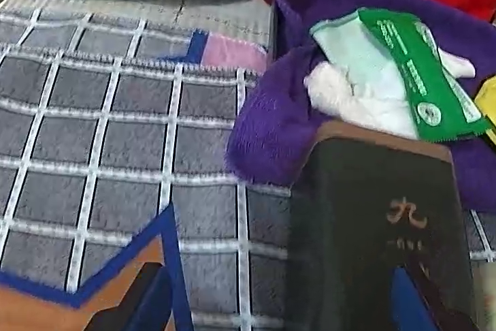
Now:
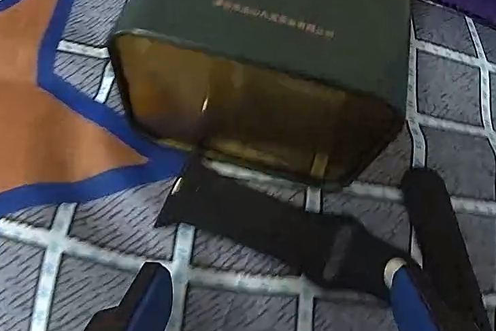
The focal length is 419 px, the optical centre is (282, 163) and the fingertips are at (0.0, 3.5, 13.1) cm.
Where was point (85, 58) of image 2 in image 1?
[219, 329]
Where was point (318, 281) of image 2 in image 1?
out of view
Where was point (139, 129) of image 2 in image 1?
out of view
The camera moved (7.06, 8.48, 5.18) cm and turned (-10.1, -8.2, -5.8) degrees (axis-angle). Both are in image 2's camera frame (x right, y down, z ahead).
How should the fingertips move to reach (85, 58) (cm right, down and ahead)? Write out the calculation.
Same point in image 1: (219, 329)
Lens distortion: too large to triangulate
Depth ≈ 15.1 cm
Right of the camera ≈ -7.9 cm
Down from the camera ≈ -4.2 cm
Offset = (right, down, depth) - fingertips = (-7.9, -4.2, 15.1) - (0.0, 3.5, 13.1) = (-7.9, -7.7, 2.0) cm
Would closing now pinch that exact spot? no
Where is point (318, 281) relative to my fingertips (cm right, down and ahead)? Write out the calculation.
Same point in image 1: out of view, so can't triangulate
Depth ≈ 13.7 cm
Right of the camera = (x - centre x) * depth / focal length = (318 - 282) * 13.7 / 419 = 1.2 cm
Down from the camera = (y - centre y) * depth / focal length = (281 - 163) * 13.7 / 419 = 3.9 cm
Offset = (right, down, depth) - fingertips = (1.2, 3.9, 13.7) - (0.0, 3.5, 13.1) = (1.2, 0.4, 0.6) cm
Would closing now pinch that exact spot? yes
